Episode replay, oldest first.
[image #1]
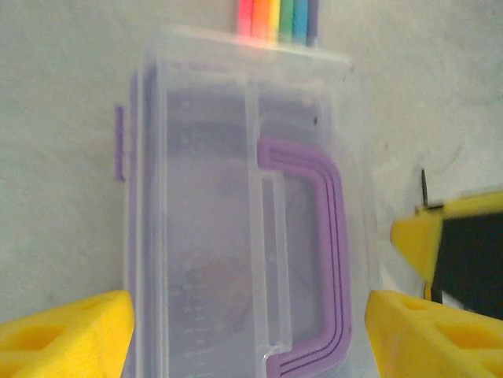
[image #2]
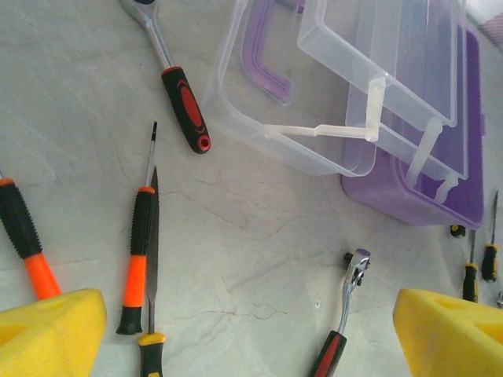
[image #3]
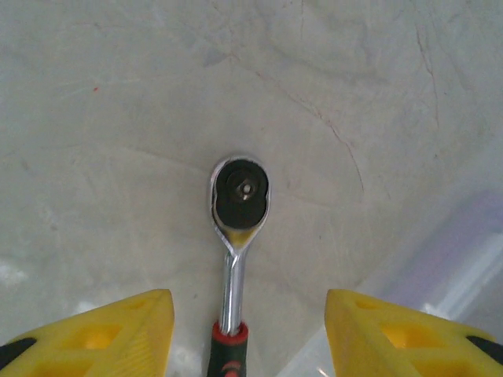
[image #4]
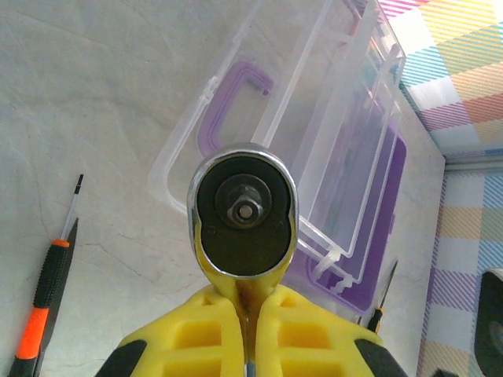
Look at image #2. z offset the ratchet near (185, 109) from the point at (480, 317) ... 6 inches
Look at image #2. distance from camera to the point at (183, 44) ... 10 inches
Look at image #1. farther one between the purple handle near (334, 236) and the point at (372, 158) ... the point at (372, 158)
